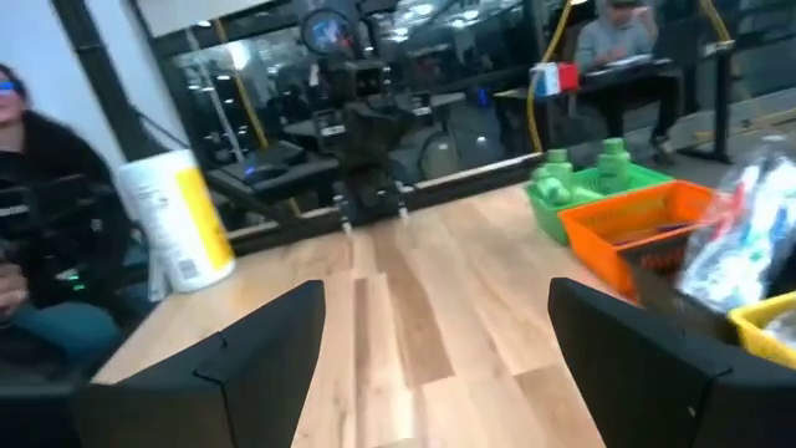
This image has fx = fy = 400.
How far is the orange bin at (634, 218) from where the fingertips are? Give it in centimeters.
44.3 centimeters
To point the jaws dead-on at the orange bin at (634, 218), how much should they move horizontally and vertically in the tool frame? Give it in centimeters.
25.6 centimeters right / 10.4 centimeters down
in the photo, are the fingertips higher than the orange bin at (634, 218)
no
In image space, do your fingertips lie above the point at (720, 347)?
yes
